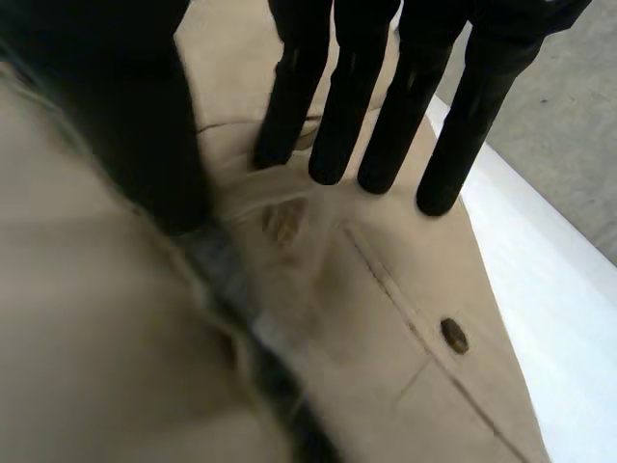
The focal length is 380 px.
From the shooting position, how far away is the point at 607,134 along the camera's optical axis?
0.516m

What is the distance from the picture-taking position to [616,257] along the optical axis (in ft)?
1.671

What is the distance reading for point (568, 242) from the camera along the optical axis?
48.1cm

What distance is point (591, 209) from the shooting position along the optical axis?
0.531m

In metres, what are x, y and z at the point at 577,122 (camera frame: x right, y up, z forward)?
(0.395, 0.152, 0.544)

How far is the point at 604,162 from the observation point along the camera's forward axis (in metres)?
0.519

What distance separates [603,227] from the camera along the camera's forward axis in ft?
1.711

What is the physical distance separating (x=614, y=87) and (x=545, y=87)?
0.089 meters

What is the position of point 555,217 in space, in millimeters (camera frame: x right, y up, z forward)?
(353, 15, 530)

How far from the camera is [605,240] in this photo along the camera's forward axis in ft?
1.700

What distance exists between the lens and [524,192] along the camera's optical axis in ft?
1.812

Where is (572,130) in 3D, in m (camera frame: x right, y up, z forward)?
(0.390, 0.143, 0.549)

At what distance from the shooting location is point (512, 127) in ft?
2.032

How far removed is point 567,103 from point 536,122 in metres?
0.046
